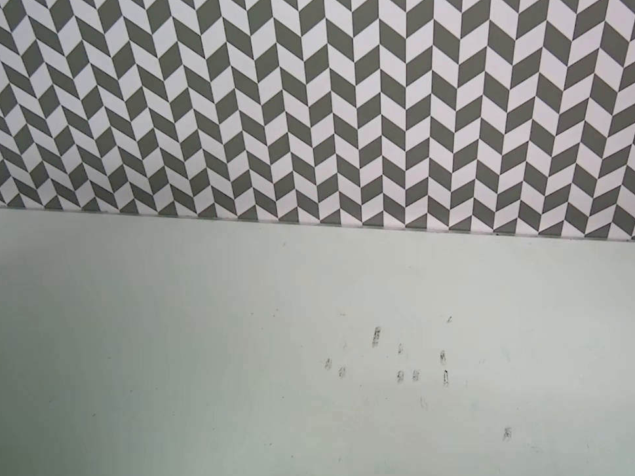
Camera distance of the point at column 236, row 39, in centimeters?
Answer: 44.2
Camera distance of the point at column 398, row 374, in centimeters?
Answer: 29.3
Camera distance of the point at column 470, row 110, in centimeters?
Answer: 41.5
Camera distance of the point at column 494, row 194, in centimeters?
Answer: 44.3
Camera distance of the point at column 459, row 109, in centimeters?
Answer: 41.7
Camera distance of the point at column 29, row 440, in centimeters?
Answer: 27.6
